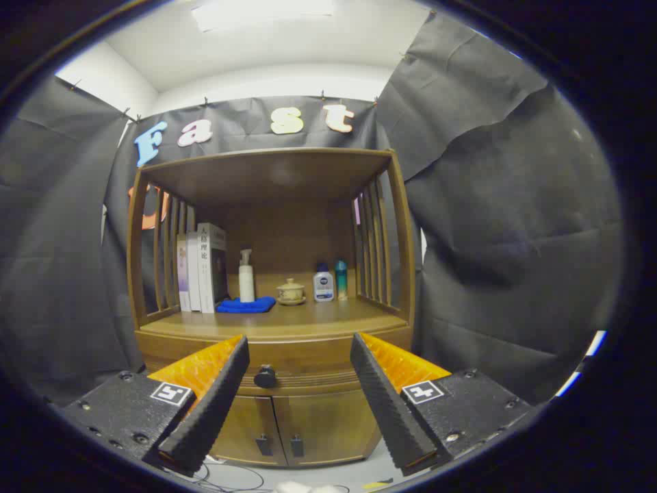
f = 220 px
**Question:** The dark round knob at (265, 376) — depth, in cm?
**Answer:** Approx. 27.5 cm.

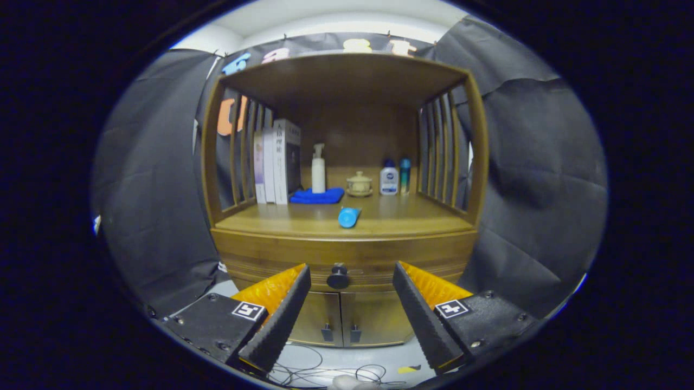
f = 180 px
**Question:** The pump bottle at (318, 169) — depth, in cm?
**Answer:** Approx. 55.0 cm.

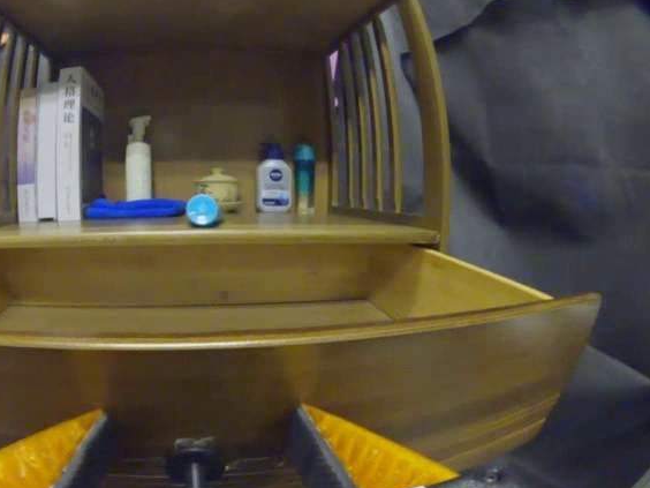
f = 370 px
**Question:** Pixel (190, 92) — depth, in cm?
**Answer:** Approx. 60.1 cm.

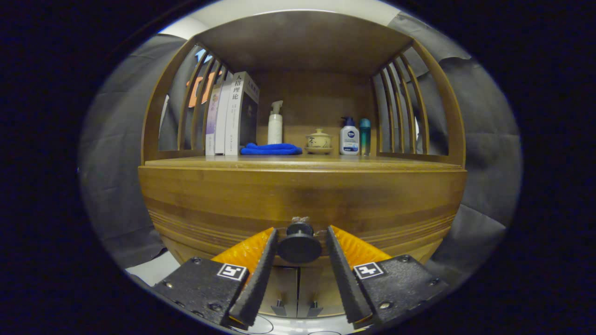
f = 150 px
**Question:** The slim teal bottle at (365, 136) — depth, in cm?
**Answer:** Approx. 45.9 cm.

